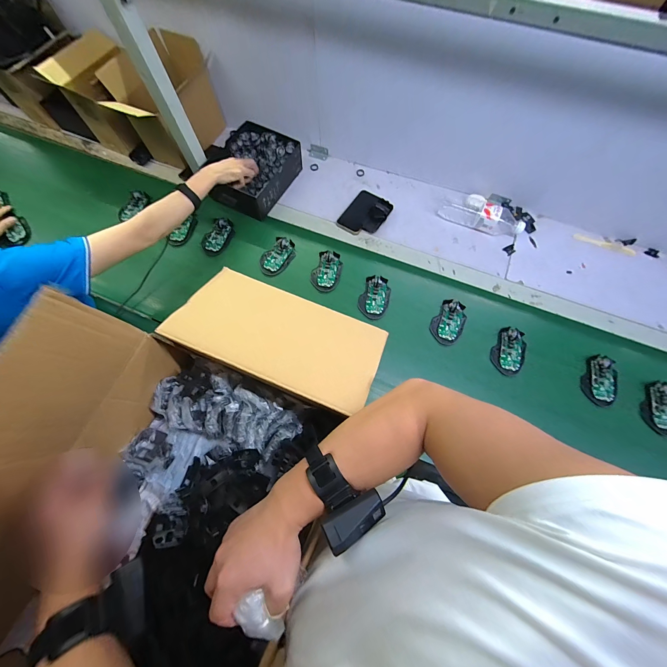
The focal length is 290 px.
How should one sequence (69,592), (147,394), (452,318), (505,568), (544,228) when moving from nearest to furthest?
(505,568) < (69,592) < (147,394) < (452,318) < (544,228)

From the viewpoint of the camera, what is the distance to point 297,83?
0.78m

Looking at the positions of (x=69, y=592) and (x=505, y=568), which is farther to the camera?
(x=69, y=592)

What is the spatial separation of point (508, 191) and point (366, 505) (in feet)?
3.71

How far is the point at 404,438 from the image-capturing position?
0.33m

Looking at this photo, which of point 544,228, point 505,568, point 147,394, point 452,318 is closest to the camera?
point 505,568

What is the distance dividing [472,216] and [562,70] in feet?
1.15

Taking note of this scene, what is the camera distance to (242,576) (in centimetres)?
29.6

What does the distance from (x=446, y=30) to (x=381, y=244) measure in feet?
1.85

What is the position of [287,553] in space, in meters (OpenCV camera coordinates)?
(-0.050, 0.238, 0.310)

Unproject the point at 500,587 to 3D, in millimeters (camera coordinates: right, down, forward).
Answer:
(107, 162, 183)

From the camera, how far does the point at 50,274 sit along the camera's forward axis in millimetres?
531

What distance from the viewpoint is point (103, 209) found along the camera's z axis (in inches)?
33.69

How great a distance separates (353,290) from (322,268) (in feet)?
0.34

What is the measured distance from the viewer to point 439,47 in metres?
0.78

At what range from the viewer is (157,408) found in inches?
19.87

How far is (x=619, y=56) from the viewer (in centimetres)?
55.4

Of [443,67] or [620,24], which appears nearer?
[620,24]

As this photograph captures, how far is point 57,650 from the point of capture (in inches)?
10.65

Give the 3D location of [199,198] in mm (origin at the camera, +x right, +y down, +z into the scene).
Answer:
(-321, -323, 687)

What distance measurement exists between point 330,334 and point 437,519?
0.30 meters

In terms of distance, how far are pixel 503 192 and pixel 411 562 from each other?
3.866 feet
